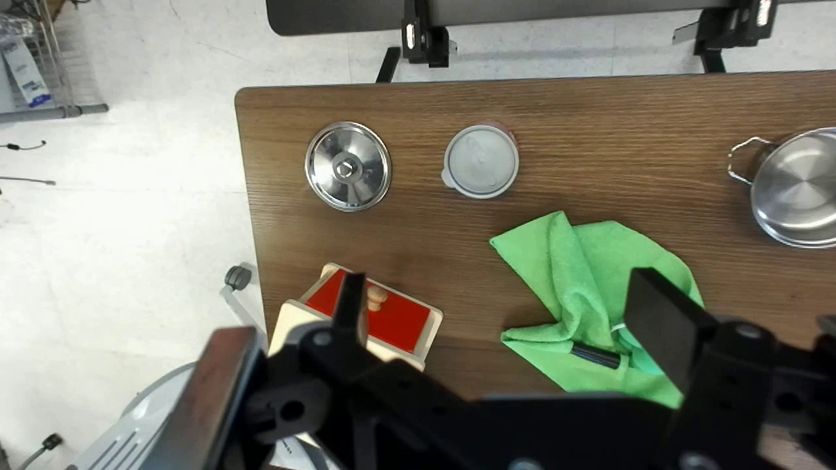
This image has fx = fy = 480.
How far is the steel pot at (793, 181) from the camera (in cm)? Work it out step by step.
Real span ~ 8.7 cm
Edge pixels: (781, 143), (781, 241)
Span in pixels = 241 - 143 = 98 px
Depth = focal length * real span / span in pixels = 480 * 8.7 / 98 = 42.6 cm
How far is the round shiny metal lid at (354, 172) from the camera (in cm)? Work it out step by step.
Real span ~ 10.1 cm
Edge pixels: (316, 134), (381, 199)
Span in pixels = sqrt((381 - 316)**2 + (199 - 134)**2) = 92 px
Depth = focal length * real span / span in pixels = 480 * 10.1 / 92 = 52.7 cm
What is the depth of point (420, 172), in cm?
51.4
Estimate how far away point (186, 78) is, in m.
1.33
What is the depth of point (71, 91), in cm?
144.7
